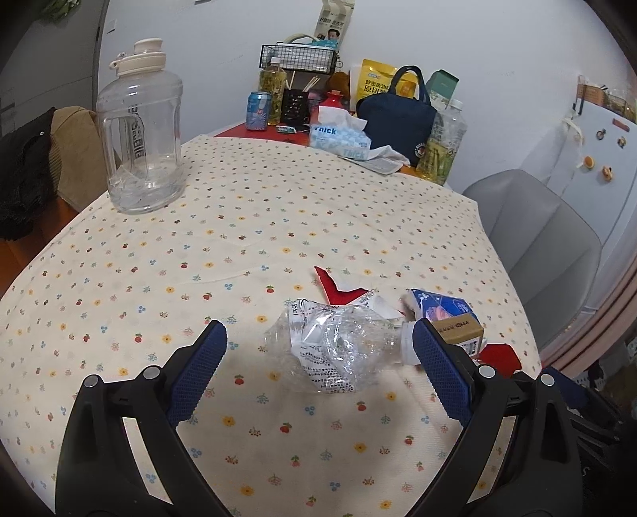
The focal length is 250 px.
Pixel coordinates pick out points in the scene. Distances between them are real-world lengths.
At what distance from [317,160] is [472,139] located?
0.80 m

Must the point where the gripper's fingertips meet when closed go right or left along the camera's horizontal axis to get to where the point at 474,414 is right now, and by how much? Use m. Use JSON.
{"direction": "right", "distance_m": 0.044}

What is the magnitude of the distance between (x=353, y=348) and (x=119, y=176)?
0.33 metres

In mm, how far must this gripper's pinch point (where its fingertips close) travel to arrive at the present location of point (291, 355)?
41

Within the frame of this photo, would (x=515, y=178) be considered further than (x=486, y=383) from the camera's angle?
Yes

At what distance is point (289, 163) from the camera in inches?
17.71

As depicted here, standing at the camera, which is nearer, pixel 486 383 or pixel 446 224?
pixel 486 383

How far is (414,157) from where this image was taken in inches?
23.61

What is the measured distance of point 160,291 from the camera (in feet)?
0.61

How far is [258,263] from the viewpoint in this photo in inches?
9.33

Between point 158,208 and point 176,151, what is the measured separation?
81 millimetres

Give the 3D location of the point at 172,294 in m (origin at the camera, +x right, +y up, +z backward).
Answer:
(-0.128, -0.035, -0.186)

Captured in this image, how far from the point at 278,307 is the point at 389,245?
171 mm

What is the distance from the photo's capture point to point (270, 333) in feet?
0.60

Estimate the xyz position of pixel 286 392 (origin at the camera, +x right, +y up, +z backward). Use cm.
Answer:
(-2.2, -9.5, -14.9)

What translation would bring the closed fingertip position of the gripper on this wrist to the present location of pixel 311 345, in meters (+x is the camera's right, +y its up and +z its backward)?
(-0.004, -0.026, -0.026)

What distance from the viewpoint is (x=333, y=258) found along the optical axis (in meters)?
0.26

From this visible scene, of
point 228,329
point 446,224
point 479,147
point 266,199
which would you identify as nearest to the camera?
point 228,329

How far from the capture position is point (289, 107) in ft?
2.33

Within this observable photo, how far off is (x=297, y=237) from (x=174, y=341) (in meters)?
0.17

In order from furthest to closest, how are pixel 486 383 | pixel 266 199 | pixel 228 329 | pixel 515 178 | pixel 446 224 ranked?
pixel 515 178 → pixel 446 224 → pixel 266 199 → pixel 228 329 → pixel 486 383

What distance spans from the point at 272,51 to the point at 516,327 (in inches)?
38.34

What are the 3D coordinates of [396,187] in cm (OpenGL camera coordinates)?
(15.8, 13.5, -46.5)

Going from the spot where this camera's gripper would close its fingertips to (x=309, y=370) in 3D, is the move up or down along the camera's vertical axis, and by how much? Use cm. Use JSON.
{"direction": "down", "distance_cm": 3.9}

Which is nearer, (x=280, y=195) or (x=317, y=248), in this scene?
(x=317, y=248)

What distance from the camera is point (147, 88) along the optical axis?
0.17 meters

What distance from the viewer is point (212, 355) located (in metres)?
0.09
